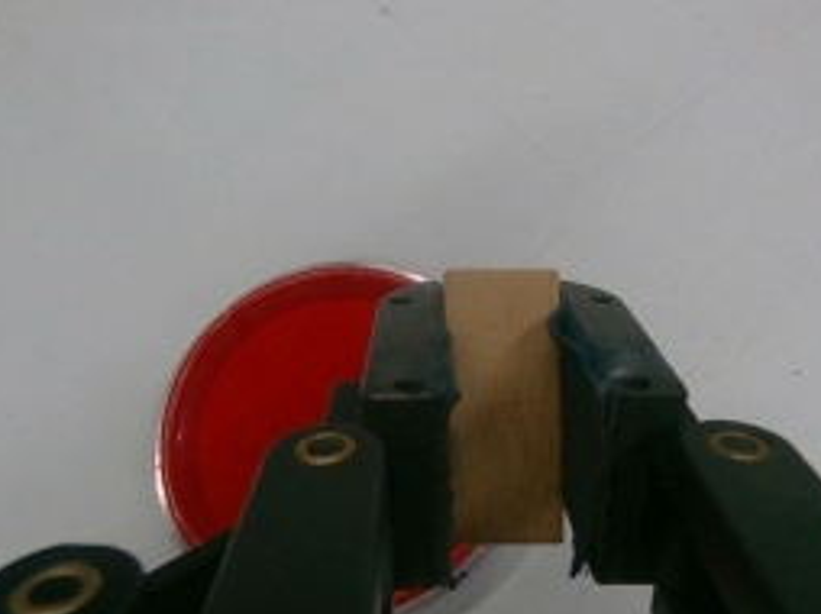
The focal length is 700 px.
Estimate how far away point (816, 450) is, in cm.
15.8
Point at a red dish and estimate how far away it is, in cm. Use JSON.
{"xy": [260, 402], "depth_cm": 15.5}
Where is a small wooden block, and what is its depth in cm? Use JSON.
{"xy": [505, 402], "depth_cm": 10.3}
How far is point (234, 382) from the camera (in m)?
0.156
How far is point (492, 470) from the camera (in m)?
0.103
